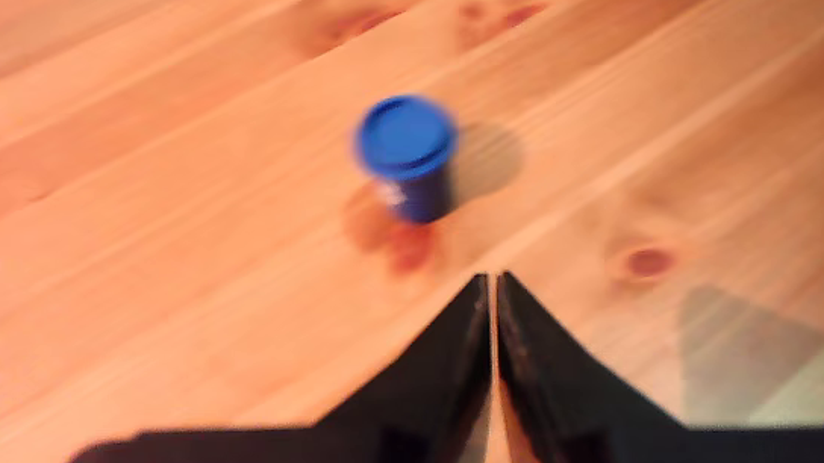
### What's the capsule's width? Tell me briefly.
About 33 millimeters, judging by the image.

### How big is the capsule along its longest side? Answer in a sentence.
It's about 48 millimeters long.

